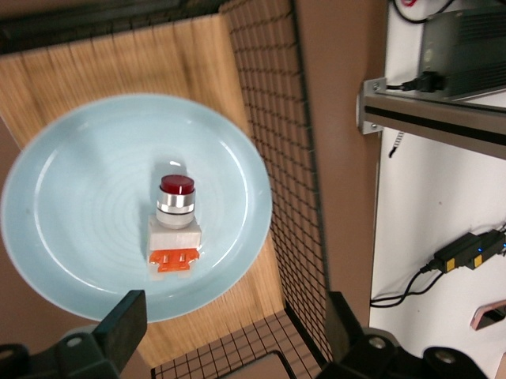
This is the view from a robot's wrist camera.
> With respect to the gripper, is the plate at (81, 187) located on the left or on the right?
Left.
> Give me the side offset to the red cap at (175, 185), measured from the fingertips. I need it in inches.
1.8 in left.
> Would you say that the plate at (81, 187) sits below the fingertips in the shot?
No.
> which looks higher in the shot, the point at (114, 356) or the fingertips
The fingertips.
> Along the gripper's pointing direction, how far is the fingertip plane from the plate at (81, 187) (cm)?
About 5.4 cm.
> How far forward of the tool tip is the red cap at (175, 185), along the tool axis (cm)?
About 5.8 cm.
